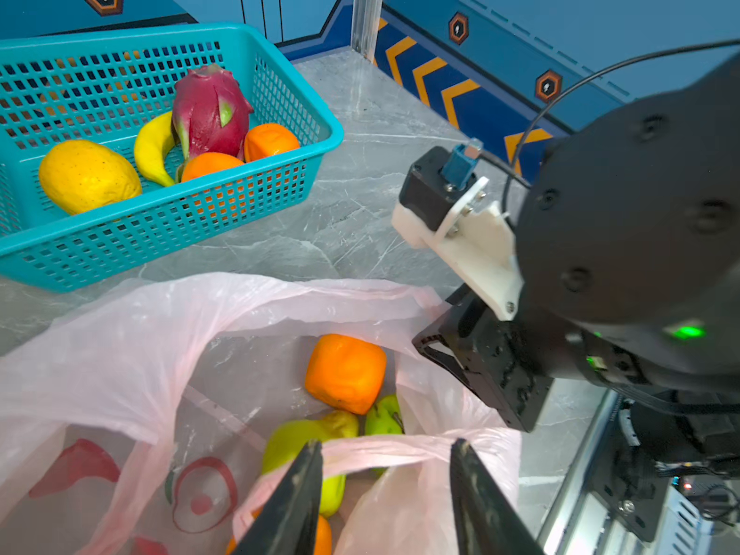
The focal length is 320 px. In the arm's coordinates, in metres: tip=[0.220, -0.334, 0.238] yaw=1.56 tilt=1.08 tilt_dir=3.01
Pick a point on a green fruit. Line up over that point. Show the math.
Green fruit: at (337, 425)
Spot straight below the gripper: (329, 494)
Offset right in the image ≈ 0.001 m
Offset up in the image ≈ 0.046 m
Image right, in the arm's axes = (cos(yaw), sin(yaw)) = (cos(1.56), sin(1.56)) = (0.011, 1.000)
Image up, in the arm's axes = (-sin(yaw), cos(yaw)) = (-1.000, 0.011)
Move = offset right · image right + offset up · image up = 0.001 · (0.011, 1.000) + 0.046 · (-1.000, 0.011) = (-0.046, 0.002) m
Goal = tip + move = (0.220, -0.334) + (-0.046, 0.002) = (0.174, -0.332) m
Length of the move = √((-0.046)² + 0.002²) = 0.046 m
Lined up before moving (within 0.02 m)? 0.046 ≥ 0.02, so no
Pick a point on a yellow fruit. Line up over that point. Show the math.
Yellow fruit: at (85, 175)
Spot straight below the gripper: (329, 494)
Offset right in the image ≈ -0.261 m
Offset up in the image ≈ 0.242 m
Image right, in the arm's axes = (cos(yaw), sin(yaw)) = (cos(1.56), sin(1.56)) = (0.011, 1.000)
Image up, in the arm's axes = (-sin(yaw), cos(yaw)) = (-1.000, 0.011)
Move = offset right · image right + offset up · image up = -0.261 · (0.011, 1.000) + 0.242 · (-1.000, 0.011) = (-0.245, -0.258) m
Goal = tip + move = (0.220, -0.334) + (-0.245, -0.258) = (-0.025, -0.592) m
Length of the move = √((-0.245)² + (-0.258)²) = 0.356 m
Lined up before moving (within 0.02 m)? 0.356 ≥ 0.02, so no
